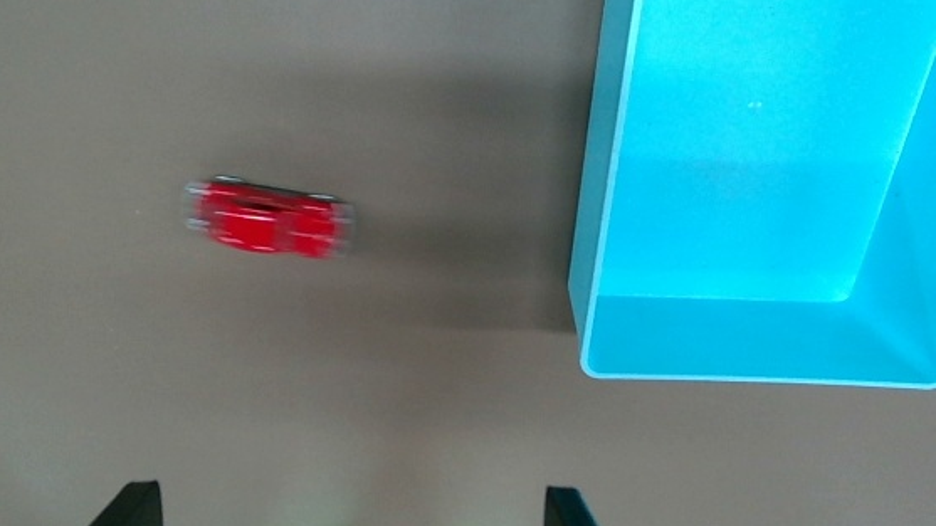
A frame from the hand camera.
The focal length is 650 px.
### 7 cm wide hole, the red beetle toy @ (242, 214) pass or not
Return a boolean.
True

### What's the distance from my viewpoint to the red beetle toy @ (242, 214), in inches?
18.6 in.

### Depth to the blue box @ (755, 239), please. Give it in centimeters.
49.0 cm.

